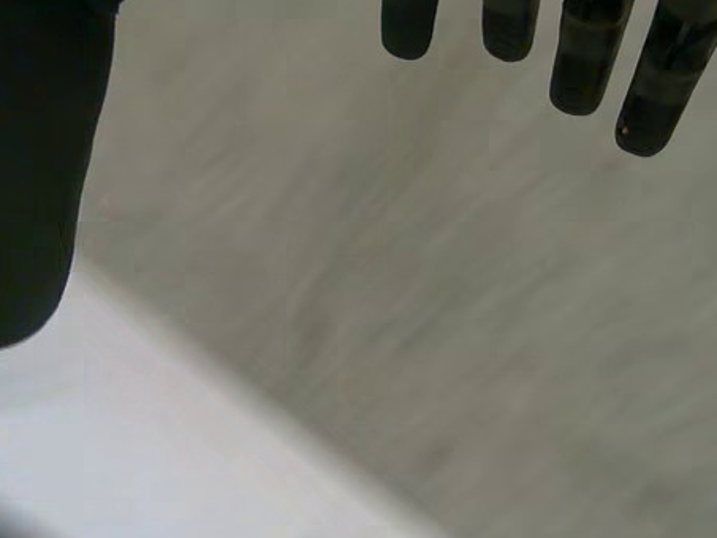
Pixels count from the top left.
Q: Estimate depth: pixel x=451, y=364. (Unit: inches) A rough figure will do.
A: 24 in
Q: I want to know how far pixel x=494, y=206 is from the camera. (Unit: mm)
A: 600 mm
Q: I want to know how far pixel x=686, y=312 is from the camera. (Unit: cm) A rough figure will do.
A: 54 cm
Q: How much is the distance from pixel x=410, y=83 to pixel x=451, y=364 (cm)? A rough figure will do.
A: 28 cm
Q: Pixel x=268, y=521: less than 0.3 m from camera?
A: No
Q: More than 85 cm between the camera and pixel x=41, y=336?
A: No
